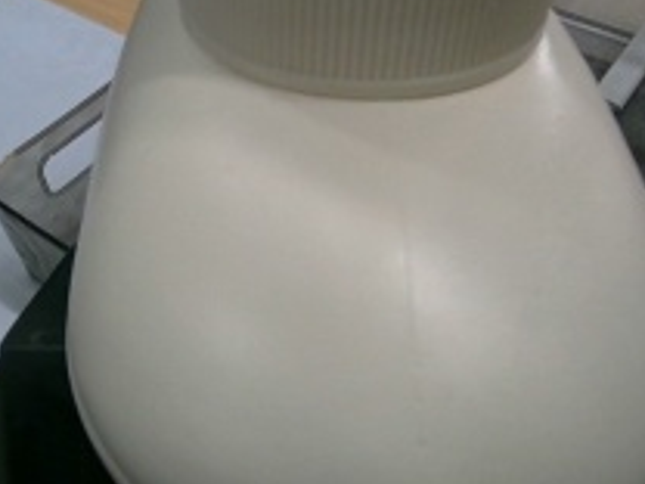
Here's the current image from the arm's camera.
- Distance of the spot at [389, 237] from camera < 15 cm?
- yes
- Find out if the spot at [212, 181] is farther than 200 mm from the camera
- no
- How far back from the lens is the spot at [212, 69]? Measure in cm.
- 7.3 cm
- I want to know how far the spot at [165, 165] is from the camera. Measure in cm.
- 6.9 cm
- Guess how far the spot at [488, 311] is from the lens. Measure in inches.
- 2.5 in
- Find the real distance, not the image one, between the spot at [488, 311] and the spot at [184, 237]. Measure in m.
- 0.029 m
